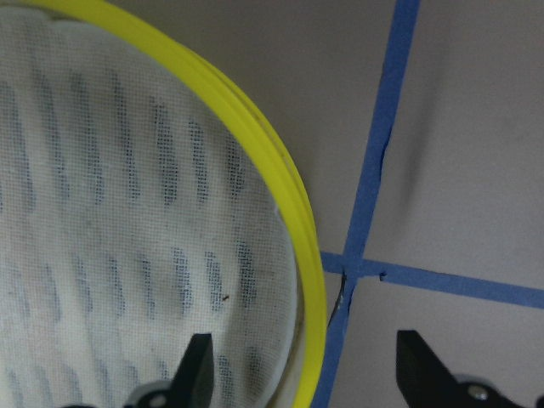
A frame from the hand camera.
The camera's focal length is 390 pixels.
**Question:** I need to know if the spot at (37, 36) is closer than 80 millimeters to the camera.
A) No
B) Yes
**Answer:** A

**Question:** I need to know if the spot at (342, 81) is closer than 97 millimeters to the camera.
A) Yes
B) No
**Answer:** B

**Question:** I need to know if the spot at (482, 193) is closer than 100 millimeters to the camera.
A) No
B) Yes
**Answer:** A

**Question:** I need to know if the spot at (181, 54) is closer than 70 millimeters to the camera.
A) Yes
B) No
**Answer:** B

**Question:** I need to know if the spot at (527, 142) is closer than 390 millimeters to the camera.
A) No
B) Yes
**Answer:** B

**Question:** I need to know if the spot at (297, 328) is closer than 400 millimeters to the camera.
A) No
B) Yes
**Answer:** B

